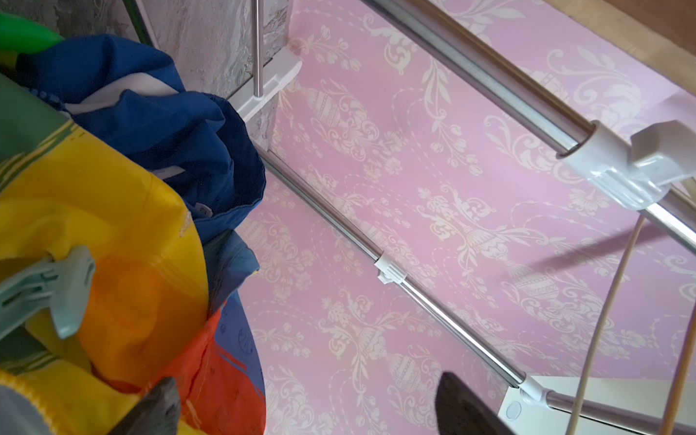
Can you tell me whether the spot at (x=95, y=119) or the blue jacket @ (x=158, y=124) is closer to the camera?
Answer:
Between the spot at (x=95, y=119) and the blue jacket @ (x=158, y=124), the lens is nearest to the spot at (x=95, y=119).
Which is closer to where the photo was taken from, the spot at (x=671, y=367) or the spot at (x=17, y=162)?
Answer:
Of the spot at (x=671, y=367) and the spot at (x=17, y=162), nearest the camera position is the spot at (x=17, y=162).
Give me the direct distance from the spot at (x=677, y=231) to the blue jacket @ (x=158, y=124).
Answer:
Straight-line distance, the spot at (x=677, y=231) to the blue jacket @ (x=158, y=124): 339 mm.
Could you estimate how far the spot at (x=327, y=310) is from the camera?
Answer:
The spot at (x=327, y=310) has a depth from the camera of 930 mm.
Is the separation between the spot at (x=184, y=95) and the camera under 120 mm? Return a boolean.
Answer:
False
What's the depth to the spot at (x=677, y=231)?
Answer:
Along the camera's viewing axis, the spot at (x=677, y=231) is 219 mm out.
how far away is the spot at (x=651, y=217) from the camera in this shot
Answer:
Judging by eye, the spot at (x=651, y=217) is 220 mm from the camera.
